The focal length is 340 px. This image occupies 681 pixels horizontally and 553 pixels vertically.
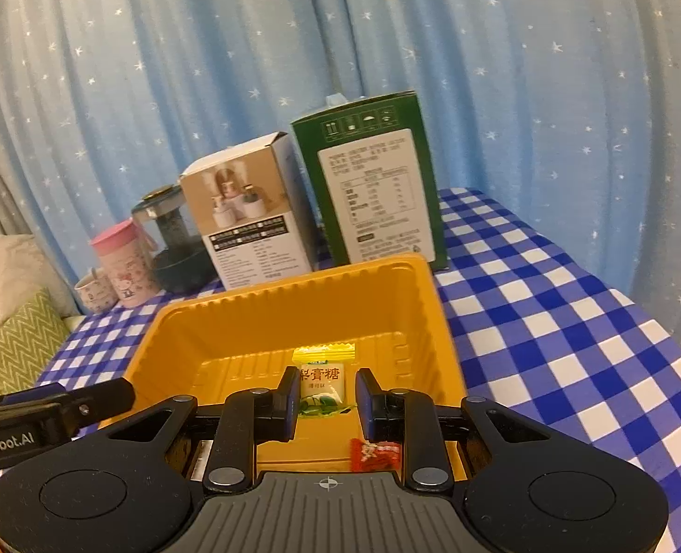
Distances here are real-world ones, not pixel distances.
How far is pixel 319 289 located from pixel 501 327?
0.558 feet

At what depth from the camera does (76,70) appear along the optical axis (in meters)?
0.596

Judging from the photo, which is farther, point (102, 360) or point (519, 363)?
point (102, 360)

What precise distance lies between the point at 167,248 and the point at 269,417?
1.626 feet

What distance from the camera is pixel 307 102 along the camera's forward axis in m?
0.537

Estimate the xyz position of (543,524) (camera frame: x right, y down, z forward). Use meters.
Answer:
(0.034, 0.039, 0.038)

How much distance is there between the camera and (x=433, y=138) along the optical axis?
1.984ft

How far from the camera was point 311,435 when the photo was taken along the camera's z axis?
247mm

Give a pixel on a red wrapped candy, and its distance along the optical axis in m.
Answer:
(373, 455), 0.206 m

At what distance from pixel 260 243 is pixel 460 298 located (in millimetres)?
262

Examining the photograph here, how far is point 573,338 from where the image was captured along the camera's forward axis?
25.3 centimetres

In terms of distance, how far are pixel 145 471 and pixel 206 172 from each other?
412mm

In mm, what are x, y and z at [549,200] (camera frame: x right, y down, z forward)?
(438, -164, 624)

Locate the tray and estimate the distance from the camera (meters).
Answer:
(292, 288), 0.308 meters

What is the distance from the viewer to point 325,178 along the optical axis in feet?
1.088

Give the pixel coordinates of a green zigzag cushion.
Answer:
[17,339]

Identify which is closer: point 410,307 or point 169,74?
point 410,307

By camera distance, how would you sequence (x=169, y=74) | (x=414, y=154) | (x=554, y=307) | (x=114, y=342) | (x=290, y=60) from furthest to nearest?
1. (x=169, y=74)
2. (x=290, y=60)
3. (x=114, y=342)
4. (x=414, y=154)
5. (x=554, y=307)

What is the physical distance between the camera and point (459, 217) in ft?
1.647

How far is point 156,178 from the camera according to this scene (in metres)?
0.754
